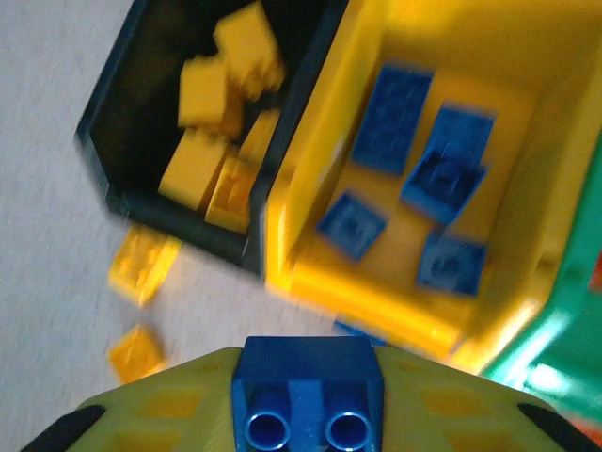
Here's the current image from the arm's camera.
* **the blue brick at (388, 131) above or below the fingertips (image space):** Above.
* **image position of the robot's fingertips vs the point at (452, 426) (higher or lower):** Higher.
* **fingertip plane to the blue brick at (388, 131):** 15cm.
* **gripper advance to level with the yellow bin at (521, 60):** 15cm.
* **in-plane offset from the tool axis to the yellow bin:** Right 12cm; up 7cm.
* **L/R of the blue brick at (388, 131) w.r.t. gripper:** Right.
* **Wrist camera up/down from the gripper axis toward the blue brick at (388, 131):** Up.
